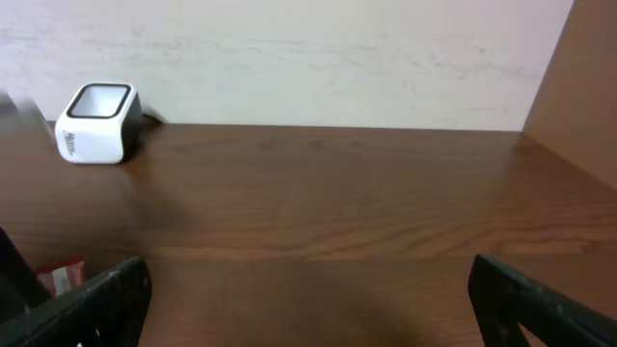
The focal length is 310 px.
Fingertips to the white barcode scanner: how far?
43.0 cm
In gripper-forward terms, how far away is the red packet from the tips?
12.6 cm
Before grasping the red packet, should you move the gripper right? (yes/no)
No
